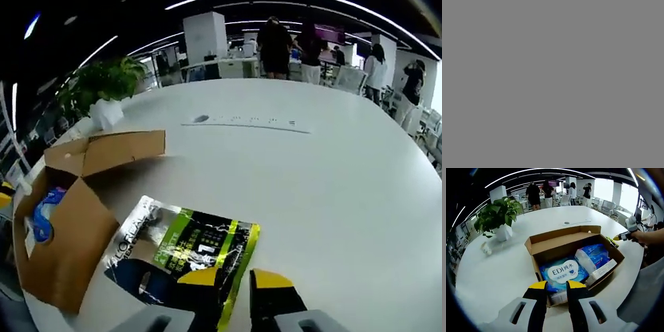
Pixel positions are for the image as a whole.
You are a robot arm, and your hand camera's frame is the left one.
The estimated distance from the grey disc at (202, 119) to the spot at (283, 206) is 30.5 centimetres.
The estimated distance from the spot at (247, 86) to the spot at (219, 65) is 264.4 centimetres.
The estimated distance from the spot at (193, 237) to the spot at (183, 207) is 4.8 centimetres.
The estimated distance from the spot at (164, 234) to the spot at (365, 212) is 24.5 centimetres.
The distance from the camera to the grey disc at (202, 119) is 41.0 centimetres.
